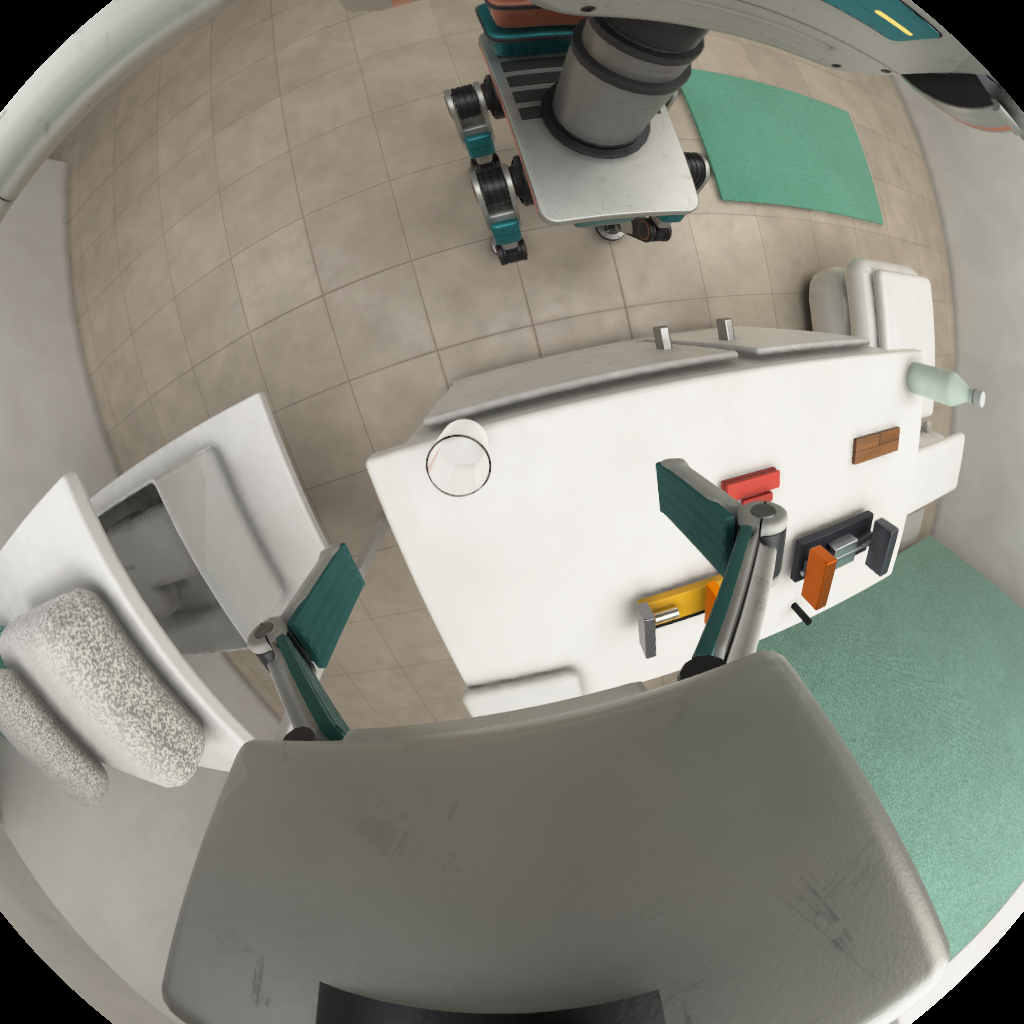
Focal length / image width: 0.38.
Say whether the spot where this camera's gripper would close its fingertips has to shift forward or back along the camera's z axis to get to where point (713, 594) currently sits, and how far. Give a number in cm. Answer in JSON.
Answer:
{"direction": "forward", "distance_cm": 36.3}

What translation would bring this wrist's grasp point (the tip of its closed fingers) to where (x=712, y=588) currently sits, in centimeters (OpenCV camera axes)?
(31.4, 11.2, 37.0)

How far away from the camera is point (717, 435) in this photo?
1.635 ft

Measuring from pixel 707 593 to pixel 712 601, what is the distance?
1.9cm

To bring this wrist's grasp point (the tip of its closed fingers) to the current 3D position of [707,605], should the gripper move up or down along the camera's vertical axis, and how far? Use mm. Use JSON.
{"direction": "down", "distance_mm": 145}

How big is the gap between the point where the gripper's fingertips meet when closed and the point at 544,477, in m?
0.349

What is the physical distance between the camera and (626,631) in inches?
25.24

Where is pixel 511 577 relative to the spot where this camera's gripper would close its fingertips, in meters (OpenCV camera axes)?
(0.004, 0.091, 0.406)

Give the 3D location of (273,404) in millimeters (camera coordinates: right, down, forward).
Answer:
(-812, -366, 1128)

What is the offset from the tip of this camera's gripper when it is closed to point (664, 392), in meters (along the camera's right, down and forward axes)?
(0.205, -0.163, 0.299)

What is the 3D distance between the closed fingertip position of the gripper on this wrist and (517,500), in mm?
355

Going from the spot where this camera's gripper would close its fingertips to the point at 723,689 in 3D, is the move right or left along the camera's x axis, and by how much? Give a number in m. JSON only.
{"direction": "right", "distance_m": 0.033}

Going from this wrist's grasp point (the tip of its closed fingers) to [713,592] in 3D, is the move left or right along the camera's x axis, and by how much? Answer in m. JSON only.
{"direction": "right", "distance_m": 0.313}

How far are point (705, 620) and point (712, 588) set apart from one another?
0.079 metres

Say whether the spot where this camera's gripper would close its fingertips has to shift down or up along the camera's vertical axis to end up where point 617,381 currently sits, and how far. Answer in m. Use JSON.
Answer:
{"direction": "up", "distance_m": 0.218}

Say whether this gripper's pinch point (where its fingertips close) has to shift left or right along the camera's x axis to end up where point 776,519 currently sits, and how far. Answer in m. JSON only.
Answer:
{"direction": "right", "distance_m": 0.085}

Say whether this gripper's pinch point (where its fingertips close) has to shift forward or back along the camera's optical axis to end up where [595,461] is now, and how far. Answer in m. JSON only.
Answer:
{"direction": "forward", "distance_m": 0.335}

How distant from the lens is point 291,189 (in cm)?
81.7

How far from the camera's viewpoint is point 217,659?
5.091 feet
